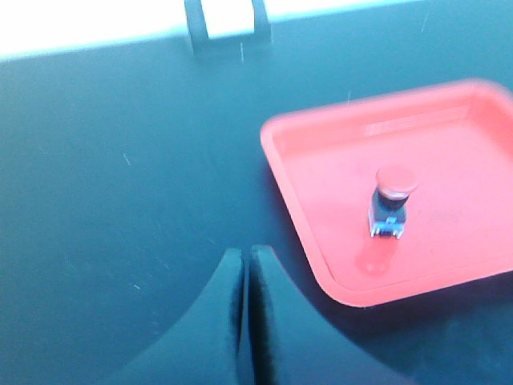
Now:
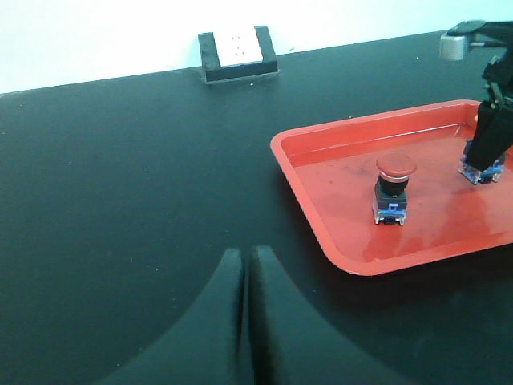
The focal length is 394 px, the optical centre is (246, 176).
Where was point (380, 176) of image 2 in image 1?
[378, 188]
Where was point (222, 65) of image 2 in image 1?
[210, 35]
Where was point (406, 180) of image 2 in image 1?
[406, 198]
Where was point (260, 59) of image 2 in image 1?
[252, 28]
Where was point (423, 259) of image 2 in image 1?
[421, 288]
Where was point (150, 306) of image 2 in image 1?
[129, 331]
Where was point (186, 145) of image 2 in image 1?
[169, 133]
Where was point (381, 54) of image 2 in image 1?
[384, 21]
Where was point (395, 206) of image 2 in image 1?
[393, 220]
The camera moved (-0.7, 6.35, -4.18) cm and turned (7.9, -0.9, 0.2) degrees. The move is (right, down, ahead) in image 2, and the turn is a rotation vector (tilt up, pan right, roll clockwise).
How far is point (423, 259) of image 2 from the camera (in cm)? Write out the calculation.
Same point in image 1: (421, 288)
Lens distortion: small
Without the rotation = (421, 288) rotated by (-7.9, 0.9, -0.2) degrees = (438, 350)
Parallax in y = 350 - 259 = 91 px
Pixels from centre = 350 - 176 = 174 px
Depth = (focal length × move down - pixels from centre × move ahead) / parallax = (394 × 6.35 - 174 × (-4.18)) / 91 = (2501.9 - (-727.32)) / 91 = 3229.22 / 91 = 35.5 cm
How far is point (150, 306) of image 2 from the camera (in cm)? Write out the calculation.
Same point in image 1: (129, 331)
Lens distortion: small
Without the rotation = (129, 331) rotated by (-7.9, 0.9, -0.2) degrees = (129, 397)
Parallax in y = 397 - 306 = 91 px
Pixels from centre = 397 - 176 = 221 px
Depth = (focal length × move down - pixels from centre × move ahead) / parallax = (394 × 6.35 - 221 × (-4.18)) / 91 = (2501.9 - (-923.78)) / 91 = 3425.68 / 91 = 37.6 cm
